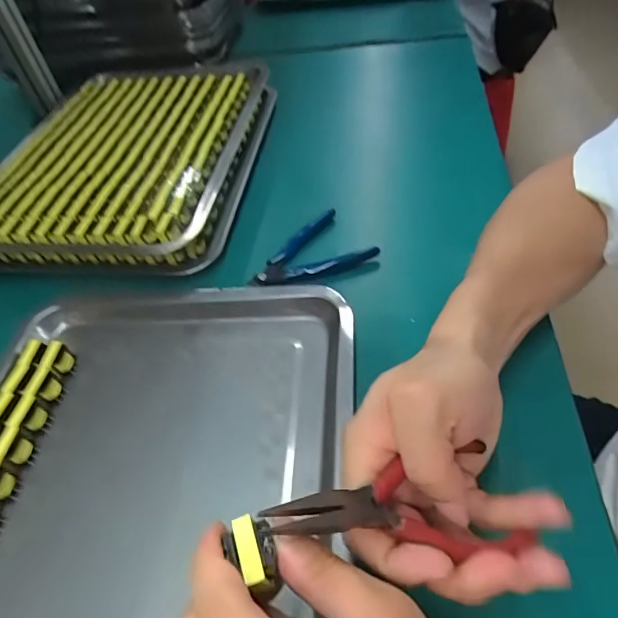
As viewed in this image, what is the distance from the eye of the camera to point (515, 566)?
0.585 ft

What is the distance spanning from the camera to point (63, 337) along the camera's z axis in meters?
0.384

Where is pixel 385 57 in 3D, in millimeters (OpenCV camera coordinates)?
(125, -413, 706)

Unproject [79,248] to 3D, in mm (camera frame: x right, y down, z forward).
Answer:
(-220, -59, 414)

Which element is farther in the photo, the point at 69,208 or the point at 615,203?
the point at 69,208

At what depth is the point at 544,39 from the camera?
48.51 inches

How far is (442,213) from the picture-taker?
1.101 metres

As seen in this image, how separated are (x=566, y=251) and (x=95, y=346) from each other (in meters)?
0.381

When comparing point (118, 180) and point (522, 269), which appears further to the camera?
point (118, 180)

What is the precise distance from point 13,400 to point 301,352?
8.68 inches

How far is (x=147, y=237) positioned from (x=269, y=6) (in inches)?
27.79

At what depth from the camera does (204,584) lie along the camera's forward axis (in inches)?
6.11

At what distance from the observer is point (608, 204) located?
0.976 ft

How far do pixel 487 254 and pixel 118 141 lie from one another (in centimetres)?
43.3

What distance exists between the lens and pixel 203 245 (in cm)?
42.2

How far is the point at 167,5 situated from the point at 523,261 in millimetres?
591

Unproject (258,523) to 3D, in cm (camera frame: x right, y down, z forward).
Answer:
(-2.0, 8.6, 17.4)

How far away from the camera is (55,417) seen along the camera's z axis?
0.336m

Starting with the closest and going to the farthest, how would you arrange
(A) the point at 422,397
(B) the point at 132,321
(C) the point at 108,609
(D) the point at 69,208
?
1. (A) the point at 422,397
2. (C) the point at 108,609
3. (B) the point at 132,321
4. (D) the point at 69,208

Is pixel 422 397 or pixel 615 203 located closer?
pixel 422 397

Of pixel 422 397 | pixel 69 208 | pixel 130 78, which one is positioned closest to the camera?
pixel 422 397

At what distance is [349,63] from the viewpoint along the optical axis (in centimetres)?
71.3

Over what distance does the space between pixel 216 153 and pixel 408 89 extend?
1.457 feet
